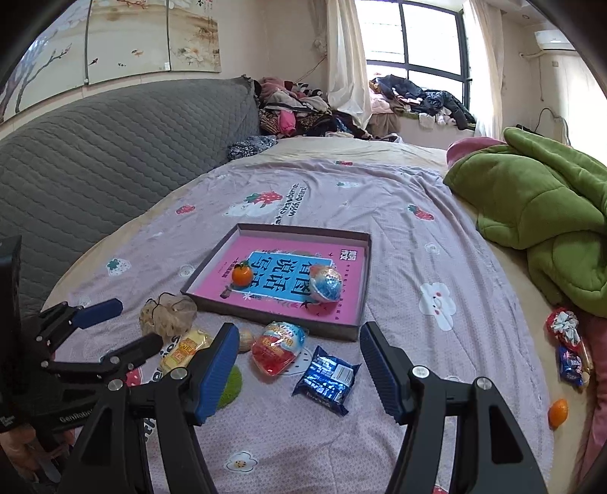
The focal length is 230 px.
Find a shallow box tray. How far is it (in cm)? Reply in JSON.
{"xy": [353, 330], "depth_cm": 29.1}
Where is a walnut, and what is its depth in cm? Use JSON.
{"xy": [246, 339], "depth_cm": 28.9}
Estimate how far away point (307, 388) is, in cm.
23.7
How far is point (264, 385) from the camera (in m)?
0.25
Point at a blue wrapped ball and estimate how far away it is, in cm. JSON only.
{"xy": [325, 286], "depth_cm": 32.4}
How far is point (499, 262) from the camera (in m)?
0.38
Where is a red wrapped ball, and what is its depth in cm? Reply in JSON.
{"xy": [279, 346], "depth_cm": 25.4}
